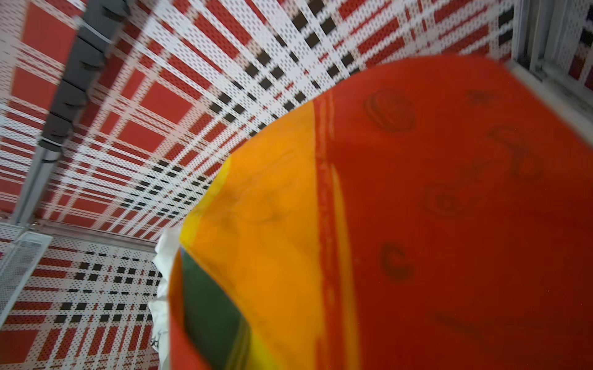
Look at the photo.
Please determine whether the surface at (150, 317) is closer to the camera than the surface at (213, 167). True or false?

false

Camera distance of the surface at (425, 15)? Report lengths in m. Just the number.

0.323

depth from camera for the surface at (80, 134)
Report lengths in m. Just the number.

0.423

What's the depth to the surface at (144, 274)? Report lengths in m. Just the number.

0.806

